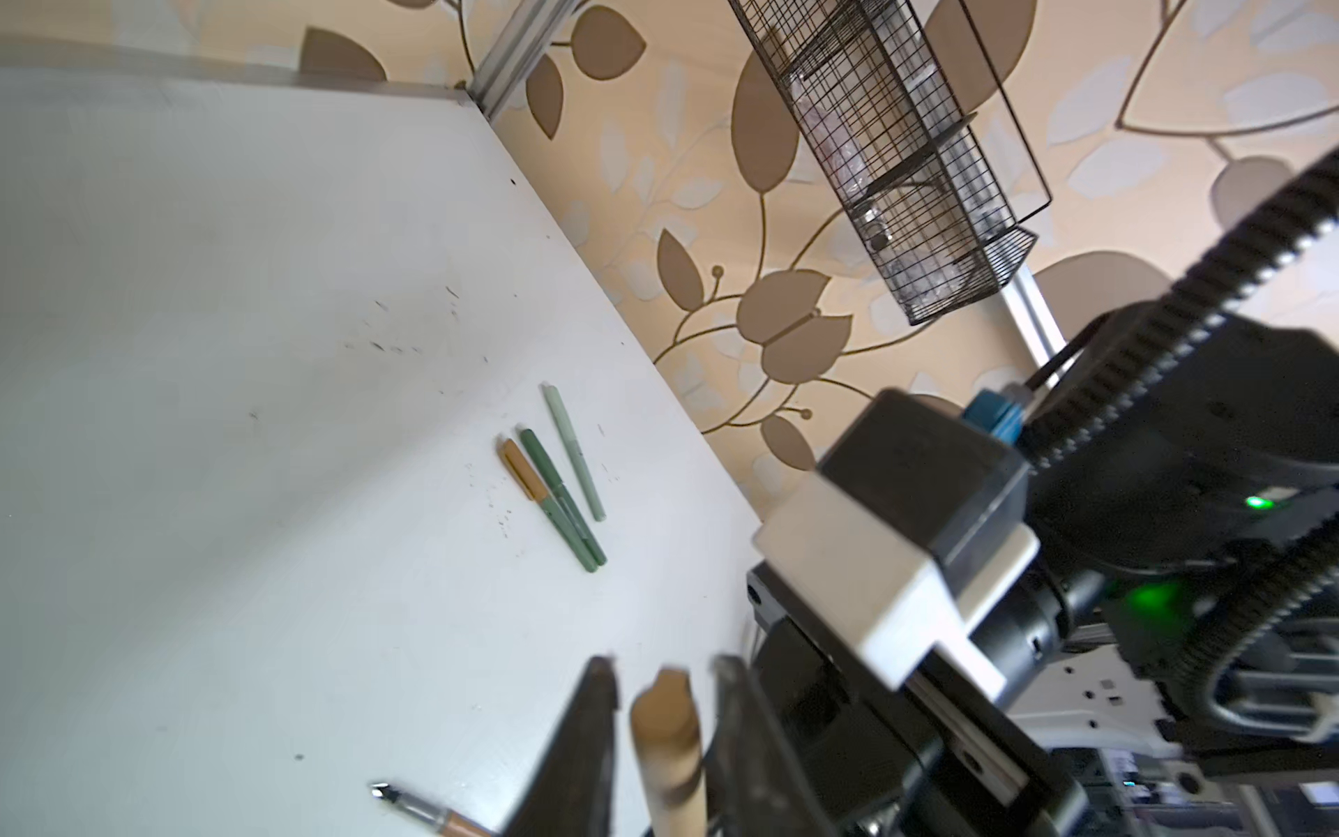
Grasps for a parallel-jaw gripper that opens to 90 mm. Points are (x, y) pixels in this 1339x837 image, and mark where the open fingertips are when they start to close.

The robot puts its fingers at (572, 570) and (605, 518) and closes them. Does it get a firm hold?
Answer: No

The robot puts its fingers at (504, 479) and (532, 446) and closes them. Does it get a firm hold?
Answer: No

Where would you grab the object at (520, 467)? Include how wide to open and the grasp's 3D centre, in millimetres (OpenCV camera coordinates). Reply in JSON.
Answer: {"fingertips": [[503, 487], [552, 450]], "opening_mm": 68, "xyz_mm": [-127, 42, 425]}

